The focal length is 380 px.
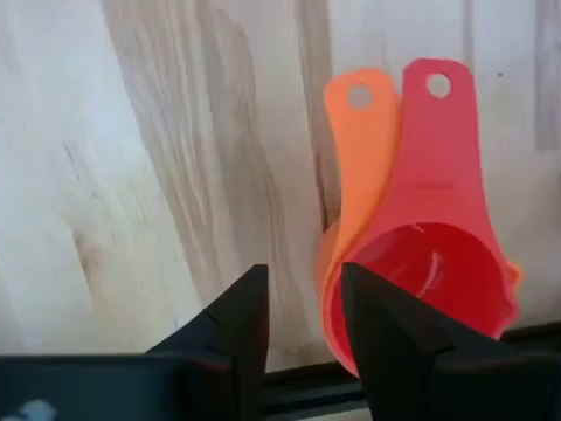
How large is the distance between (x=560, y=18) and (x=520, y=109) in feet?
0.17

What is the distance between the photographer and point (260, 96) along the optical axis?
0.644 ft

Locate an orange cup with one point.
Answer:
(353,139)

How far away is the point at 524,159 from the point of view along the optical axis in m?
0.23

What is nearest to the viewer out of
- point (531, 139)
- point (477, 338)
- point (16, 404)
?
point (16, 404)

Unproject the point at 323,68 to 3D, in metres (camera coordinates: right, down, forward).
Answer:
(0.022, -0.074, 0.198)

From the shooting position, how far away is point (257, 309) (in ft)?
0.25

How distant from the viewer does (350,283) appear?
0.318 feet

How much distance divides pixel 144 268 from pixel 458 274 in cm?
16.3

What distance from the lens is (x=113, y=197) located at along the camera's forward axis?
197 mm

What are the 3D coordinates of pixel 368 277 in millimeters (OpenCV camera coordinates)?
(22, 17, 94)

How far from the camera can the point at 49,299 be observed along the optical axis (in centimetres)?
20.5

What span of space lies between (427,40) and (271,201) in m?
0.12

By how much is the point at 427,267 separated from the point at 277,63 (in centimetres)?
12.8

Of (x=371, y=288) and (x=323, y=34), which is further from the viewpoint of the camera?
(x=323, y=34)

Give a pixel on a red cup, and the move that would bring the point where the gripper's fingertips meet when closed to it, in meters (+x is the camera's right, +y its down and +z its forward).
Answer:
[424, 275], offset (0.066, 0.013, 0.083)

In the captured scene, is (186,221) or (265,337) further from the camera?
(186,221)

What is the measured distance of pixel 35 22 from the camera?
0.565 ft

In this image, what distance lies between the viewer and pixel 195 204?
0.671ft
